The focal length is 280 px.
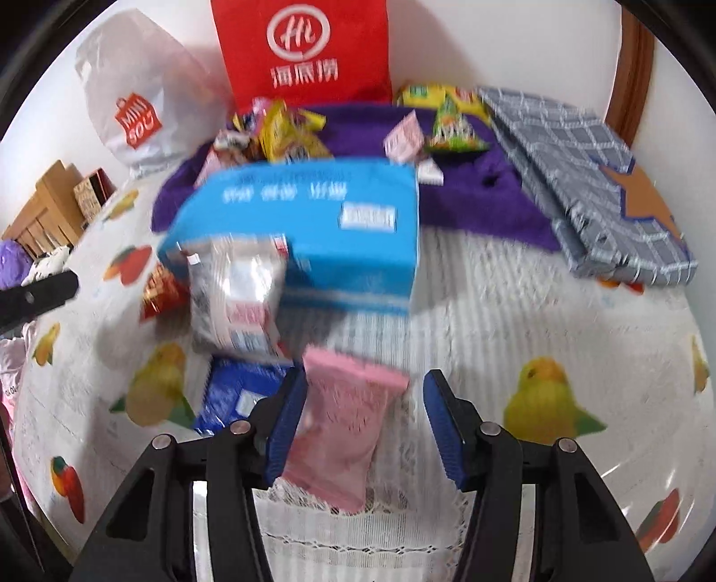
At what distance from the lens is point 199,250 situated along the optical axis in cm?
12.6

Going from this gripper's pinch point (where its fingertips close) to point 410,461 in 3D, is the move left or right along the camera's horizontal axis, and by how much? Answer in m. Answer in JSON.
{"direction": "right", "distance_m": 0.022}

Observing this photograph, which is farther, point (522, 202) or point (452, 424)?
point (522, 202)

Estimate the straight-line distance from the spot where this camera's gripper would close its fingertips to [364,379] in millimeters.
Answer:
1

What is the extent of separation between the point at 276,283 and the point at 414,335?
82mm

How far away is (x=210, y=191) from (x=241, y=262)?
0.077 metres

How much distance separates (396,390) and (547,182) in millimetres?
220

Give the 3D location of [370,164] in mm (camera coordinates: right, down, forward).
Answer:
(4, -85, 153)

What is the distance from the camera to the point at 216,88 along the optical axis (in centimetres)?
28.5

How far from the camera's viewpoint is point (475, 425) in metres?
0.070

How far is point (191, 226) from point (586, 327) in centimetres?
27.1

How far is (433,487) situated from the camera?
10.9 centimetres

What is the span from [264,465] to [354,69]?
0.394 metres

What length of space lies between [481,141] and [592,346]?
8.28 inches

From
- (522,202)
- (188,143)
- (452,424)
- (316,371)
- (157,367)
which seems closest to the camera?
(452,424)

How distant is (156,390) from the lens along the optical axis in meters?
0.140

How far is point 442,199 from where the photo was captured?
0.183m

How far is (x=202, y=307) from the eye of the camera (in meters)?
0.131

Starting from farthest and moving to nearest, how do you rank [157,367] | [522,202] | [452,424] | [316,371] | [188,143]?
[188,143] → [522,202] → [157,367] → [316,371] → [452,424]

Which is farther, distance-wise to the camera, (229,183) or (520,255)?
(520,255)

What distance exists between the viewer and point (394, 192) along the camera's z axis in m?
0.137

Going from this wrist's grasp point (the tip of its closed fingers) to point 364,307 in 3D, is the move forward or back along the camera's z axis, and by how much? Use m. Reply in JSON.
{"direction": "forward", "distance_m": 0.029}

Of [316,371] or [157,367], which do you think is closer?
[316,371]

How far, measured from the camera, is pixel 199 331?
0.136m

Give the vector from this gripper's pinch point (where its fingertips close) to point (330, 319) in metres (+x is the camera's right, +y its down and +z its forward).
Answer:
(-0.021, -0.028, 0.036)

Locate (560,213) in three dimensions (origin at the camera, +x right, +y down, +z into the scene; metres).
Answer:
(0.172, -0.080, 0.186)

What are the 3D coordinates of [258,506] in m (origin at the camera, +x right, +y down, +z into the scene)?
(-0.053, 0.102, 0.104)
